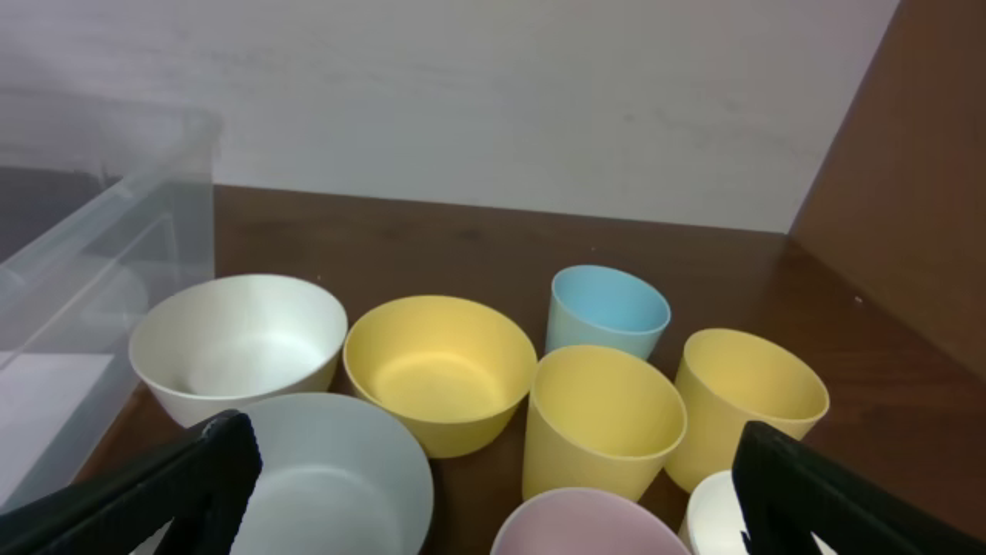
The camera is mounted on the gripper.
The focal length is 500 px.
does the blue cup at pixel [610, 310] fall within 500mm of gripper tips yes
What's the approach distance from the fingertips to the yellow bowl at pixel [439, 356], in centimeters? 23.7cm
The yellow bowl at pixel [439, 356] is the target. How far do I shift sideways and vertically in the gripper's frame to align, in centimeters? left by 3.7cm, then down by 13.5cm
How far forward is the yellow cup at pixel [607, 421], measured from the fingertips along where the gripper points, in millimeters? 152mm
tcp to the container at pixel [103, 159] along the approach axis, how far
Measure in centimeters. 28.3cm
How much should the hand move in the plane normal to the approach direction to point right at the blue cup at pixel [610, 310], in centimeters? right by 8.5cm, then down by 9.8cm
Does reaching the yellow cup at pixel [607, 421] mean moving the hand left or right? right
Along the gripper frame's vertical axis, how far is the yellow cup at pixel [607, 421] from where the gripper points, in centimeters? down by 12.2cm
